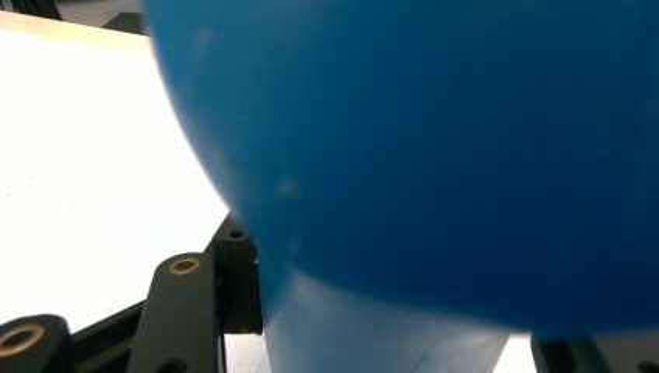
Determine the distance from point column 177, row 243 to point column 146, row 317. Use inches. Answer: The distance is about 5.4 in.
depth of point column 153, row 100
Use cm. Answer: It's about 29.9 cm away.
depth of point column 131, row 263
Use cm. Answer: Estimated at 17.9 cm.
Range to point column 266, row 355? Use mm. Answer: The camera is 147 mm from point column 266, row 355.
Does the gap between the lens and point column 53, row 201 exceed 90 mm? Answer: yes
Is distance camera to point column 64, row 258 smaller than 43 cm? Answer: yes
